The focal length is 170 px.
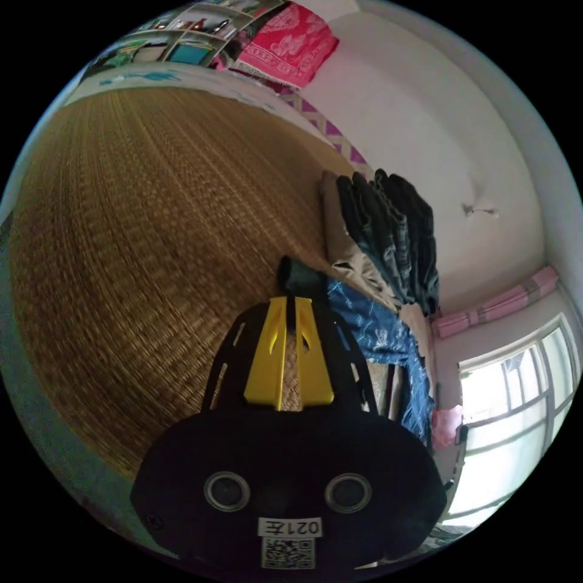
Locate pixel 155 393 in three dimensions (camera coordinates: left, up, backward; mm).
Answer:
(108, -75, -93)

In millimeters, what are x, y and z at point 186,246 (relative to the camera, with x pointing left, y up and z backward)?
(112, 50, -151)

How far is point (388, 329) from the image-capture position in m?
0.451

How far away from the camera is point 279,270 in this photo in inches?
9.29

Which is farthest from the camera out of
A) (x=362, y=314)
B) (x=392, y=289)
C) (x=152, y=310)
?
(x=392, y=289)

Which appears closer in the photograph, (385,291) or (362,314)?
(362,314)

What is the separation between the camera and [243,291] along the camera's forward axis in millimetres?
185

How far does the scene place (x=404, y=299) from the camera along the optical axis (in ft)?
1.617

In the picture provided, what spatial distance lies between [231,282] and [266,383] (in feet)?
0.443

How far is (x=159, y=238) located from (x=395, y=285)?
1.729 feet

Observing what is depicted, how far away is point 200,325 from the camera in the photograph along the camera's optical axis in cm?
14.0

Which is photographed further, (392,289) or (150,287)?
(392,289)

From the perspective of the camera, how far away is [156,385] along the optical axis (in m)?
0.096

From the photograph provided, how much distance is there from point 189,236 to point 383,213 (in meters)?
0.396

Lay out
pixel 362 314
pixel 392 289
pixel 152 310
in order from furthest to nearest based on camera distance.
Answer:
pixel 392 289 > pixel 362 314 > pixel 152 310

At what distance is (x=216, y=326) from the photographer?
0.494 ft

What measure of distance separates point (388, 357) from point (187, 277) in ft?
1.725

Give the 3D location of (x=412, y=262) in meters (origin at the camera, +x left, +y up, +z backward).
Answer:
(-0.310, 0.088, -0.386)

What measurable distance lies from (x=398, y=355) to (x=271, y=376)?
0.603 metres

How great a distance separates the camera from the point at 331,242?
342 millimetres

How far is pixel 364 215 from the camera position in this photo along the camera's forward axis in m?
0.349

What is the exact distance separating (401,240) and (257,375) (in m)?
0.413

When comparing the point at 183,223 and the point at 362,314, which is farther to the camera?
the point at 362,314
